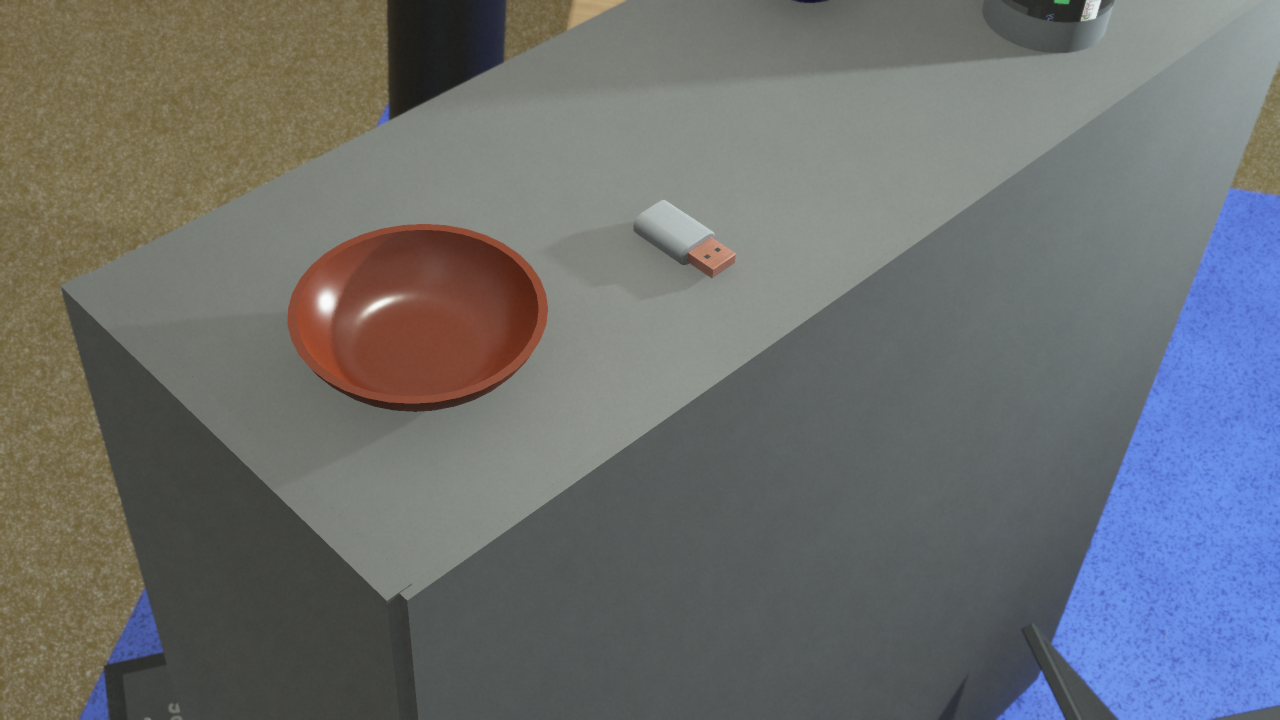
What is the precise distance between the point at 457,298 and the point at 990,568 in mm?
451

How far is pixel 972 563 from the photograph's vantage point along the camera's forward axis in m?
0.866

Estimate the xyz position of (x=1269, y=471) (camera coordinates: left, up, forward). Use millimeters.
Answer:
(-495, -88, 1290)

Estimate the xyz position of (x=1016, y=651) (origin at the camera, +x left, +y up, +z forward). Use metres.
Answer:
(-0.241, -0.187, 1.051)

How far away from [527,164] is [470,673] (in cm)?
19.3

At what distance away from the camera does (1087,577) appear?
1.209 meters

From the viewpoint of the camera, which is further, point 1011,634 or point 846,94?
point 1011,634

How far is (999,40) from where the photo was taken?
67.9cm

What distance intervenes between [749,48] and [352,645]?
0.298 m

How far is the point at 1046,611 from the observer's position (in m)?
1.050

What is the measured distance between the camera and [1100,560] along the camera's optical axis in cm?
122.0

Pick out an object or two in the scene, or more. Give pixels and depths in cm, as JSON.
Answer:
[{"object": "plug", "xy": [683, 238], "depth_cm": 57.0}]

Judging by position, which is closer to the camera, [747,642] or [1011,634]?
[747,642]

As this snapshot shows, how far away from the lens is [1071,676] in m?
0.985

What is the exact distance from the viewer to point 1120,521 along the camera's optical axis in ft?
4.093

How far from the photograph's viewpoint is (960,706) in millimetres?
1024

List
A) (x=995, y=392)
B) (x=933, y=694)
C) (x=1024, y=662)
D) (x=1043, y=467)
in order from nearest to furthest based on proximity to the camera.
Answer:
(x=995, y=392), (x=1043, y=467), (x=933, y=694), (x=1024, y=662)

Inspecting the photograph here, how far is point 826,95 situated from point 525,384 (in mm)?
196
